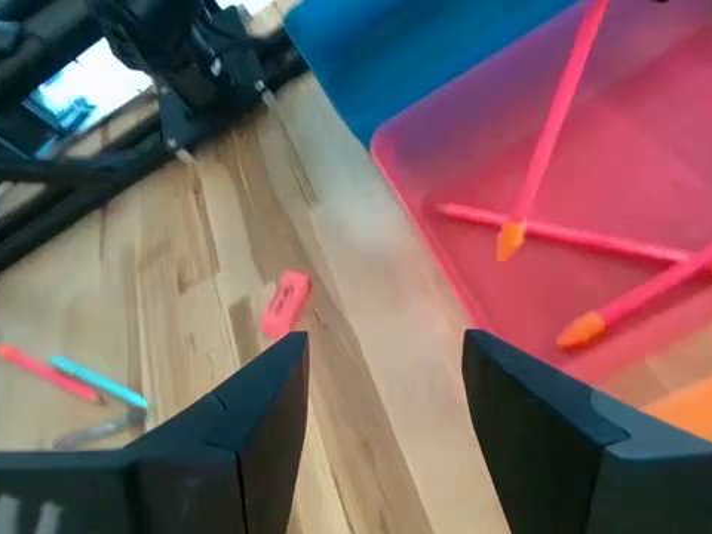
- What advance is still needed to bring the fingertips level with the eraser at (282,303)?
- Roughly 22.6 centimetres.
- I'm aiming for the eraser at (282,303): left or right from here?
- Left.
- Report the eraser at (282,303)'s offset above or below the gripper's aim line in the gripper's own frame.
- Down 9.3 centimetres.
